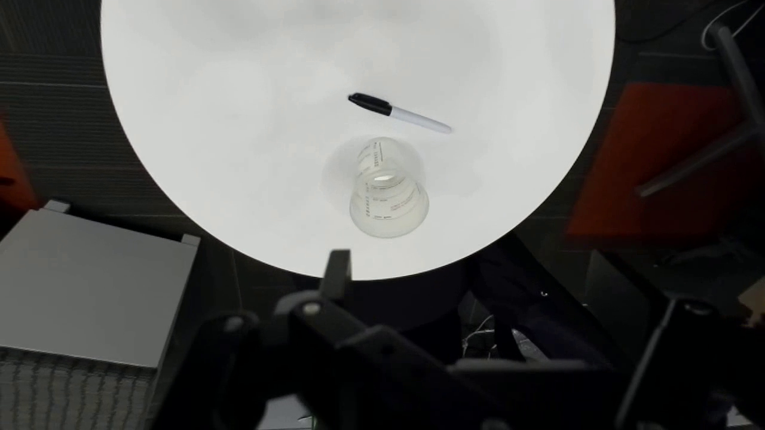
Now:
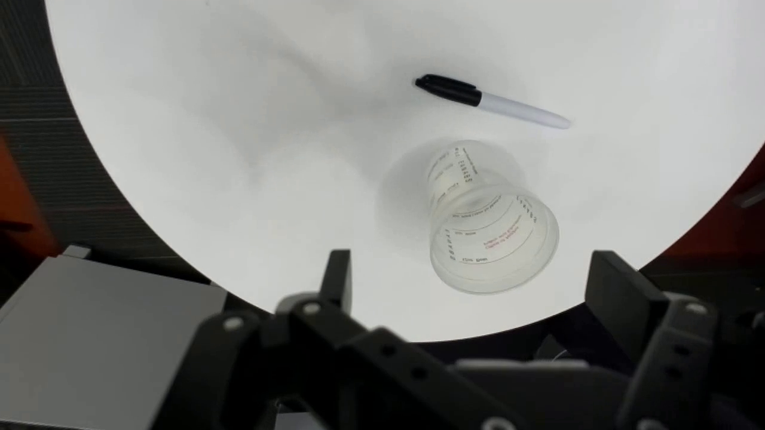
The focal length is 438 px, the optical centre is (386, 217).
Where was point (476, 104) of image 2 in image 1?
[388, 114]
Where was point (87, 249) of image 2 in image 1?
[66, 205]
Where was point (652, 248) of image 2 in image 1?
[515, 218]
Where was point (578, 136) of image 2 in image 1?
[457, 139]
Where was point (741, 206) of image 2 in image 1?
[641, 195]
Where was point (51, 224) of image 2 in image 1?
[33, 180]
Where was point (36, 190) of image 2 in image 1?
[20, 148]
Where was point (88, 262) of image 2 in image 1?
[68, 216]
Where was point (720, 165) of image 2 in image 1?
[555, 163]
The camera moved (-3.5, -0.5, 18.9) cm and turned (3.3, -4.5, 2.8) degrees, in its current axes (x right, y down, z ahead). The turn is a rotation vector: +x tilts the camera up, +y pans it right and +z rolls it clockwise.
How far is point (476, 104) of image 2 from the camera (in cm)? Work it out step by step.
Same point in image 1: (388, 114)
Lens distortion: small
Without the rotation = (388, 114) rotated by (-3.3, 4.5, -2.8) degrees = (418, 139)
Parallax in x = 418 - 476 = -58 px
Pixels from centre = 418 - 386 = 32 px
Depth = (focal length * move right - pixels from centre * move ahead) / parallax = (438 * (-3.5) - 32 * 18.9) / (-58) = (-1533 - 604.8) / (-58) = -2137.8 / (-58) = 36.9 cm
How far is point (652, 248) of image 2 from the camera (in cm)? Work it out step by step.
Same point in image 1: (515, 218)
Lens distortion: small
Without the rotation = (515, 218) rotated by (-3.3, 4.5, -2.8) degrees = (554, 236)
Parallax in x = 554 - 652 = -98 px
Pixels from centre = 554 - 386 = 168 px
Depth = (focal length * move right - pixels from centre * move ahead) / parallax = (438 * (-3.5) - 168 * 18.9) / (-98) = (-1533 - 3175.2) / (-98) = -4708.2 / (-98) = 48.0 cm
